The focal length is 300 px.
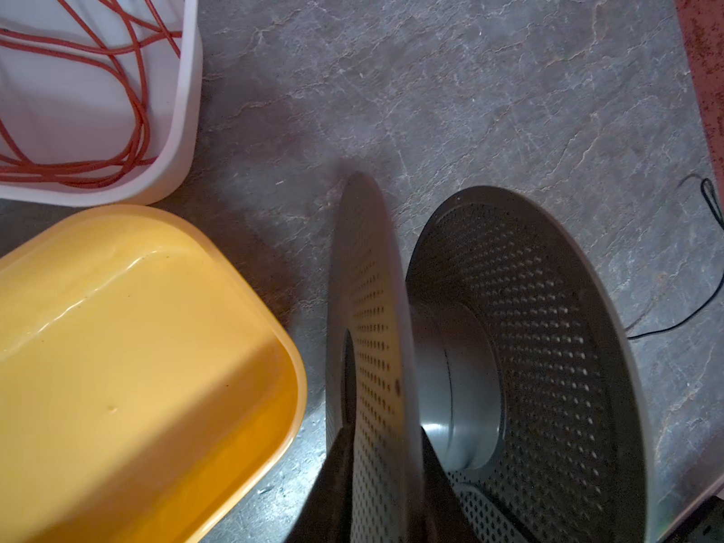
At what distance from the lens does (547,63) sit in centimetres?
30.8

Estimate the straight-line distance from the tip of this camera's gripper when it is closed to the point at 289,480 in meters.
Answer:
0.20

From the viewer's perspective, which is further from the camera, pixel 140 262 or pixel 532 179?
pixel 532 179

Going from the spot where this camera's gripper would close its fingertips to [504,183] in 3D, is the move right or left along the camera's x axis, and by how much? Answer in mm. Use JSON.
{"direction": "right", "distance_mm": 137}

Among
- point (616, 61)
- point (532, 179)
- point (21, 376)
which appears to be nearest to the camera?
point (21, 376)

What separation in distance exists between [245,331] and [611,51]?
1.546 feet

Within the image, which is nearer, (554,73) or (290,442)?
(290,442)

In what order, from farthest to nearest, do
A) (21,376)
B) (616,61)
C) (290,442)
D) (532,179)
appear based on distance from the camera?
(616,61)
(532,179)
(21,376)
(290,442)

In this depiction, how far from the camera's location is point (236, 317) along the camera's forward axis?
9.30 inches

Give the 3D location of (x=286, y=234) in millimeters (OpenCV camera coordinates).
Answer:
(-60, -28, 248)

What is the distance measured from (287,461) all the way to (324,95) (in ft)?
0.92

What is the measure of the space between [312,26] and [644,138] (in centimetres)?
38.7

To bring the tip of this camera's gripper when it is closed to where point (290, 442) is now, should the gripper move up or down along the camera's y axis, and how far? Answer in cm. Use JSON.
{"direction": "down", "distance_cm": 4.4}

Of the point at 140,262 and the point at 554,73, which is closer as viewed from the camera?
the point at 140,262

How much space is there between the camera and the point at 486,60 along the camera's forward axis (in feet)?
0.95

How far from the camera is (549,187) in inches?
12.16

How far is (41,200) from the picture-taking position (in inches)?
6.26

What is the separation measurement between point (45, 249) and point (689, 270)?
606 millimetres

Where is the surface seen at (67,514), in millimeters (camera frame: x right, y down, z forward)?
(-194, 150, 214)

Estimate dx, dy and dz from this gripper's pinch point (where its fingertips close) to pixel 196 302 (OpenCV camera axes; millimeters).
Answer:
(-125, -29, 136)

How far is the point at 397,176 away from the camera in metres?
0.27

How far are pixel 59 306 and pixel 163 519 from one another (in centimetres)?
14.6

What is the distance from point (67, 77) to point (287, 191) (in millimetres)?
152

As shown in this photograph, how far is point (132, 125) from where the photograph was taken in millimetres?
220

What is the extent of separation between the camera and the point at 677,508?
0.36 m

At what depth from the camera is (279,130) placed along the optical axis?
0.25 m

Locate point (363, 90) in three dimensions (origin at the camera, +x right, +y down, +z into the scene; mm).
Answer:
(2, -146, 263)
